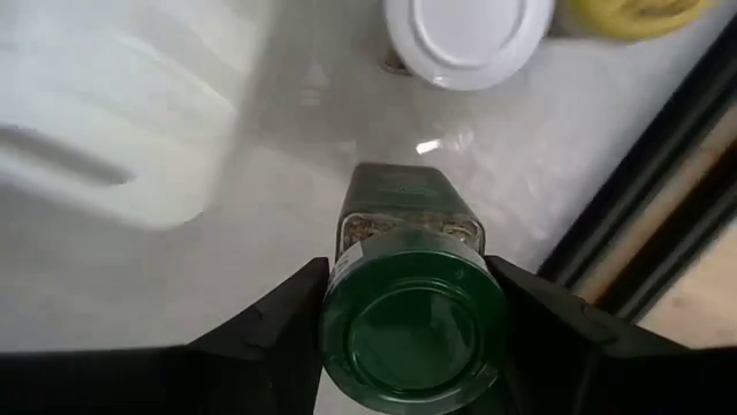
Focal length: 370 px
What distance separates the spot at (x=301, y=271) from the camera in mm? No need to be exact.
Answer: 94
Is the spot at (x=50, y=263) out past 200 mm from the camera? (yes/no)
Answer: Yes.
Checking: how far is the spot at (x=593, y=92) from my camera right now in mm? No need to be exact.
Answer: 213
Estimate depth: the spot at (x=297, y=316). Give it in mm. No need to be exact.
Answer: 71
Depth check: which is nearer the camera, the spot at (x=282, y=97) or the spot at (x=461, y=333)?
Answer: spot at (x=461, y=333)
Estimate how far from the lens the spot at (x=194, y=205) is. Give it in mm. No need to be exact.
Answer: 235
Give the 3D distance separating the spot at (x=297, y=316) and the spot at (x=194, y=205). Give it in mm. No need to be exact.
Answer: 192
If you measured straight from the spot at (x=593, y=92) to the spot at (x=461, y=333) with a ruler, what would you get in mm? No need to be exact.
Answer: 194
